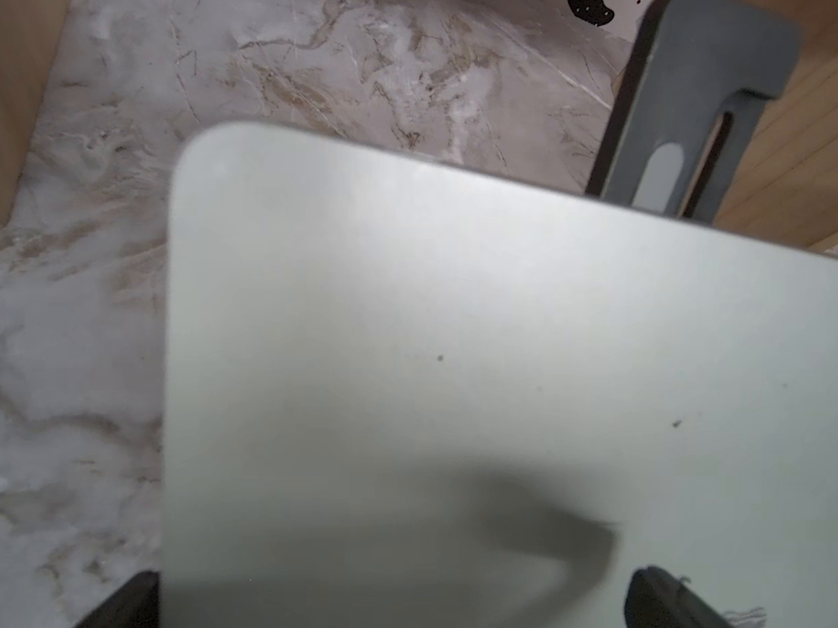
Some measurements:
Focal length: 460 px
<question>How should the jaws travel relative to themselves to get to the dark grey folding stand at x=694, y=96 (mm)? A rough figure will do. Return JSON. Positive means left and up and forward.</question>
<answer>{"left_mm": -51, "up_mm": 87, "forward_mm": 29}</answer>
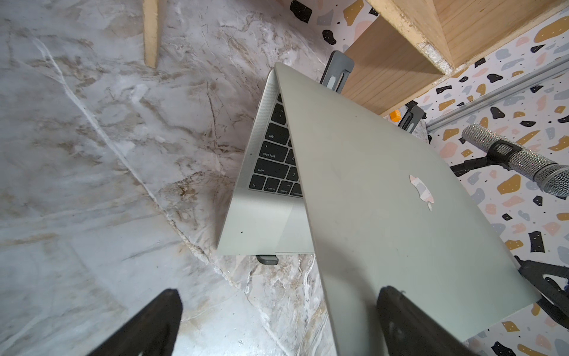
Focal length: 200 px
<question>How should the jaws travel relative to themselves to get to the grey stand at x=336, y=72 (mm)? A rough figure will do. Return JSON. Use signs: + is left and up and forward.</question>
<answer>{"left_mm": -59, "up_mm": 93, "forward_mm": 176}</answer>
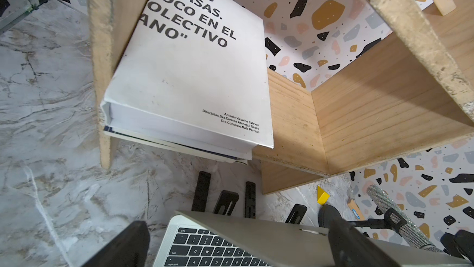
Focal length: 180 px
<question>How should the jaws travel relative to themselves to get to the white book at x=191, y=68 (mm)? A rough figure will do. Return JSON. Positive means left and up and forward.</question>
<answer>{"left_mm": 48, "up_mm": 54, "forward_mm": 122}</answer>
